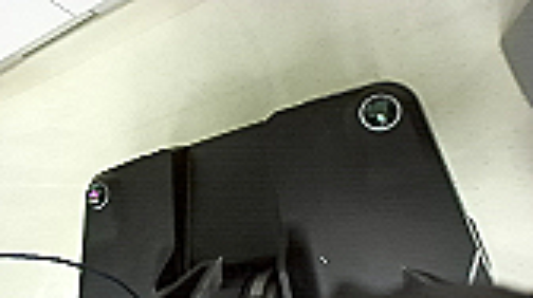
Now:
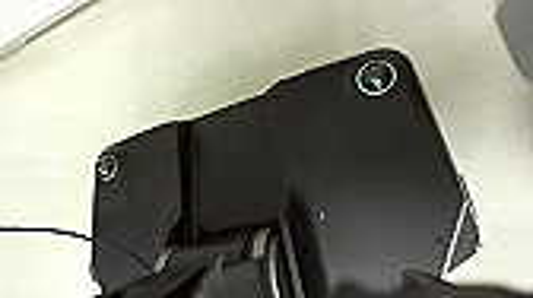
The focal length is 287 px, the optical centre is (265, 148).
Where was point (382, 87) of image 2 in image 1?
[387, 122]
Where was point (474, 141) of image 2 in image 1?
[480, 170]
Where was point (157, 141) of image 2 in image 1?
[152, 168]
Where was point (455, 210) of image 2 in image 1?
[466, 259]
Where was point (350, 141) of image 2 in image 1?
[353, 178]
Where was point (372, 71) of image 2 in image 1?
[376, 106]
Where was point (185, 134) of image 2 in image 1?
[182, 161]
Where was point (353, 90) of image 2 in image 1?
[356, 124]
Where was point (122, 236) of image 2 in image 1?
[112, 269]
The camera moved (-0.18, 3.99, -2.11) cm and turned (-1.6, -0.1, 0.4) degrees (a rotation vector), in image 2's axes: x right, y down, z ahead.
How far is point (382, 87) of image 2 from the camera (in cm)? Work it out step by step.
In image 1: (387, 122)
Lens distortion: small
Without the rotation = (387, 122) rotated by (1.6, 0.1, -0.4) degrees = (388, 113)
Parallax in y = 113 - 87 = 26 px
Pixels from centre = 113 - 148 = -35 px
Depth = (focal length * move down - pixels from centre * move ahead) / parallax = (287 * 3.99 - (-35) * (-2.11)) / 26 = (1145.13 - 73.85) / 26 = 1071.28 / 26 = 41.2 cm
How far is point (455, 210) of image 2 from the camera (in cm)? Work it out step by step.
In image 1: (466, 259)
Lens distortion: small
Without the rotation = (466, 259) rotated by (1.6, 0.1, -0.4) degrees = (465, 249)
Parallax in y = 249 - 210 = 39 px
Pixels from centre = 249 - 148 = 101 px
Depth = (focal length * move down - pixels from centre * move ahead) / parallax = (287 * 3.99 - 101 * (-2.11)) / 39 = (1145.13 - (-213.11)) / 39 = 1358.24 / 39 = 34.8 cm
